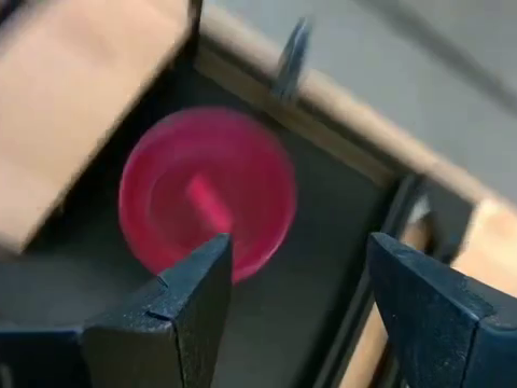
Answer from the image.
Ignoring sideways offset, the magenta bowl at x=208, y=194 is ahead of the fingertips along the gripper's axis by 6.2in.
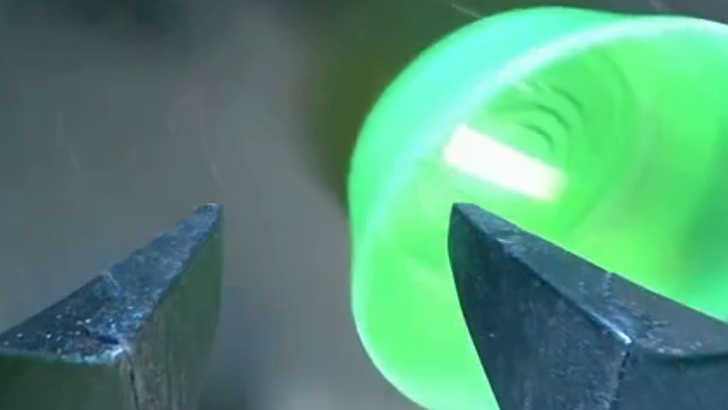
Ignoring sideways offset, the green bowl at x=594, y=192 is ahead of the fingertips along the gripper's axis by 3.0in.
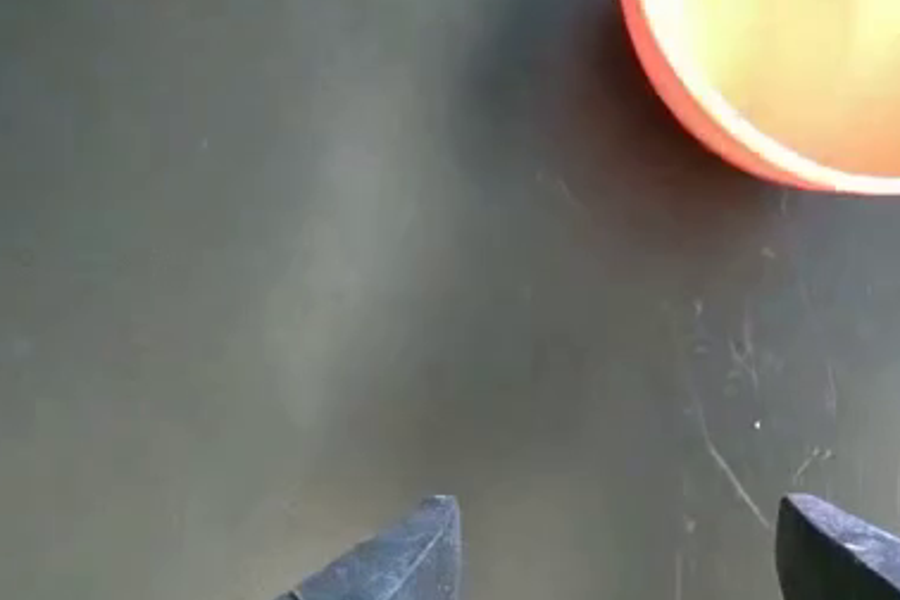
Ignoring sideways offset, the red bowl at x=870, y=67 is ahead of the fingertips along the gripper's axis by 8.1in.
